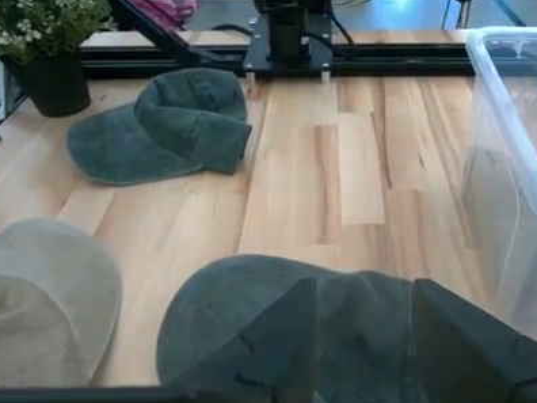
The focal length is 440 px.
Along the gripper's pointing direction, how far is the fingertip plane from the dark grey hat at pixel (368, 387)? In centimetres, please. Just the number.
13.7
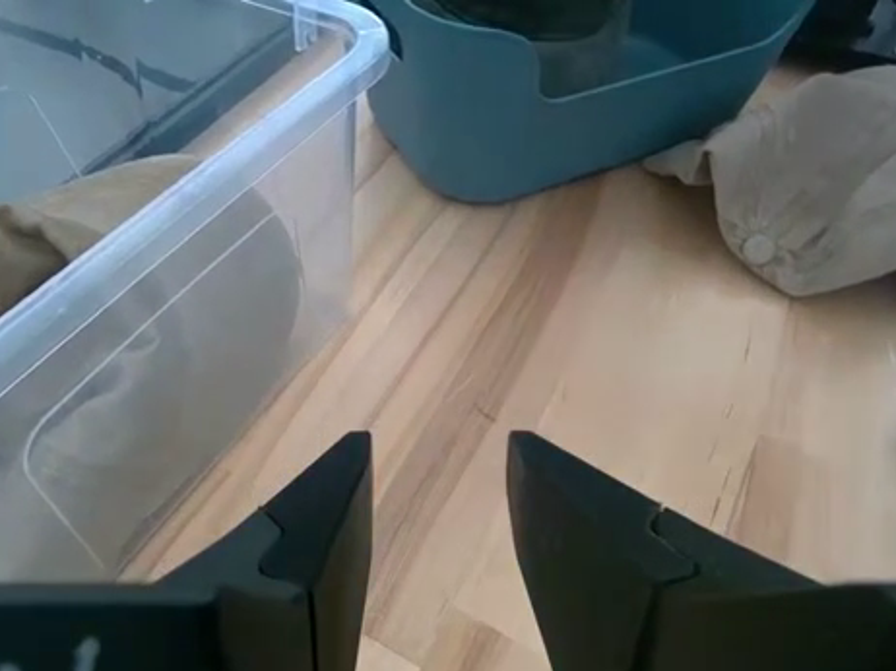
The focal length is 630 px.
Along the gripper's pointing direction, how far is the fingertip plane from the beige hat at pixel (848, 167)? In centimetres, please. Just the number.
26.0
